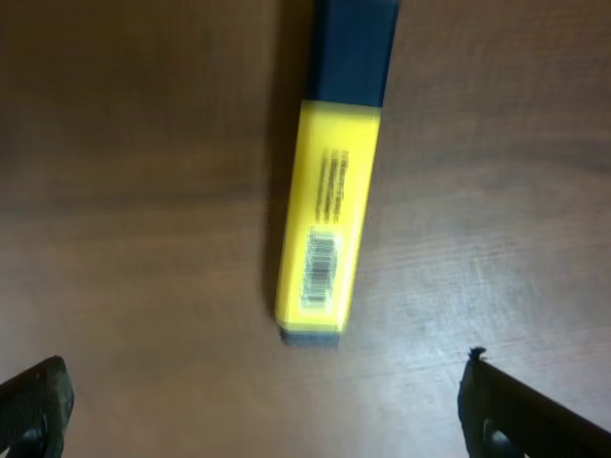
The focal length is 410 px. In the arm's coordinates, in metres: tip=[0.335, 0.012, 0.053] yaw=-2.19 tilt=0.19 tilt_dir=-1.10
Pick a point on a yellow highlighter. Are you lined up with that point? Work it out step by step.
Yellow highlighter: pixel (353, 27)
Going straight down, the gripper lands at: (251, 277)
Error right in the image ≈ 0.029 m
Error up in the image ≈ 0.083 m
Image right, in the arm's axes = (cos(yaw), sin(yaw)) = (cos(-2.19), sin(-2.19)) = (-0.580, -0.814)
Image up, in the arm's axes = (-sin(yaw), cos(yaw)) = (0.814, -0.580)
Move = error right × image right + error up × image up = 0.029 × (-0.580, -0.814) + 0.083 × (0.814, -0.580) = (0.051, -0.072) m
New position = tip + move = (0.335, 0.012) + (0.051, -0.072) = (0.386, -0.060) m
Length of the move = √(0.051² + (-0.072)²) = 0.088 m
Lined up (within 0.02 m)? 0.088 ≥ 0.02, so no
